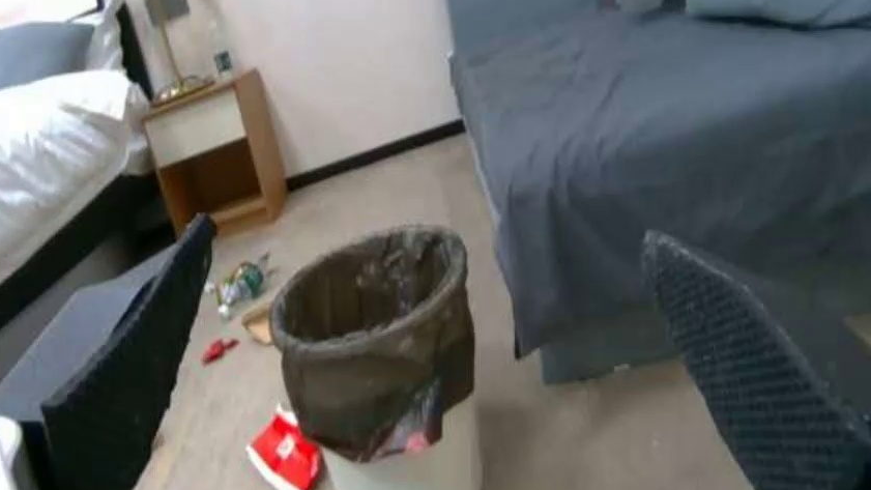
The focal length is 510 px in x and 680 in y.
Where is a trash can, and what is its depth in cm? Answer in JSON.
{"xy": [371, 390], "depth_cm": 53.1}
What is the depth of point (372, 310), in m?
0.747
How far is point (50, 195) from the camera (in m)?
1.365
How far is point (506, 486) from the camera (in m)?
0.666
